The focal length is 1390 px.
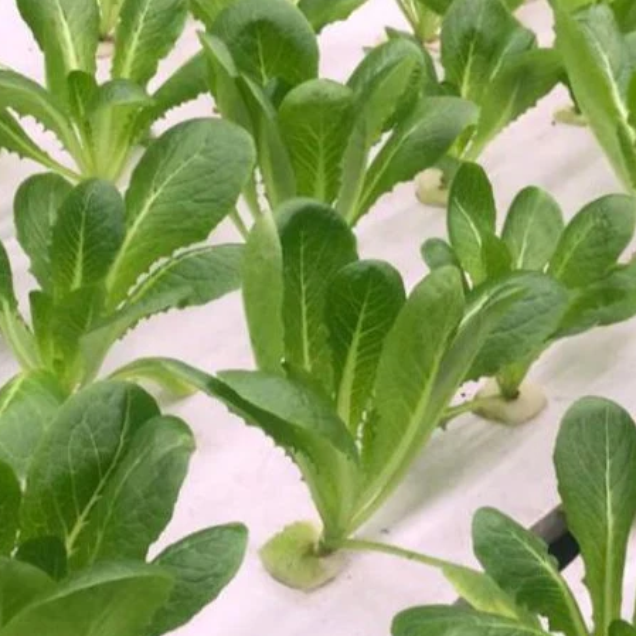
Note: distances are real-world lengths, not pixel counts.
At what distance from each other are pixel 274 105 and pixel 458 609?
327mm

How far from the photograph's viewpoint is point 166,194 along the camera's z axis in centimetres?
70

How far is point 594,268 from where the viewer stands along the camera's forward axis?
0.71 m

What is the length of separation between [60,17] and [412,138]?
0.81 ft

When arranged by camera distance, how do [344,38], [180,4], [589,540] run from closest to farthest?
[589,540]
[180,4]
[344,38]

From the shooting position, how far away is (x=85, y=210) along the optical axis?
674mm

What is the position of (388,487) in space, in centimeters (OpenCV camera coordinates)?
(3, 8, 65)

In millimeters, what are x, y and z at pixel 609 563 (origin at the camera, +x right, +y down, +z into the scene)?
(122, 102, 570)

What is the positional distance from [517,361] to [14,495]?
27 centimetres

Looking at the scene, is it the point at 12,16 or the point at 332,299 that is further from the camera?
the point at 12,16

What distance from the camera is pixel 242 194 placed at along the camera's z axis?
844 millimetres

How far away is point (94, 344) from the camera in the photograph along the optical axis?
668mm

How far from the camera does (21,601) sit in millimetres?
461

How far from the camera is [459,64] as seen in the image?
879mm

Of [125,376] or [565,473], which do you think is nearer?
[565,473]

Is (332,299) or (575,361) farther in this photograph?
(575,361)

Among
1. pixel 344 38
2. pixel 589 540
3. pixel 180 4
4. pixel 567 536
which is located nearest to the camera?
pixel 589 540

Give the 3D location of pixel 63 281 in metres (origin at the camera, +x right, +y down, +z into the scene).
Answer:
(-0.13, -0.02, 0.70)

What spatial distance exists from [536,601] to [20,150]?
46 cm

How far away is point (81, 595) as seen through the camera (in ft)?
1.39

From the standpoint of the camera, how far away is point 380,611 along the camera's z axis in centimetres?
63

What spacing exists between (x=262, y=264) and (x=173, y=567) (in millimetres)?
145

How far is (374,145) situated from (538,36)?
0.34 metres
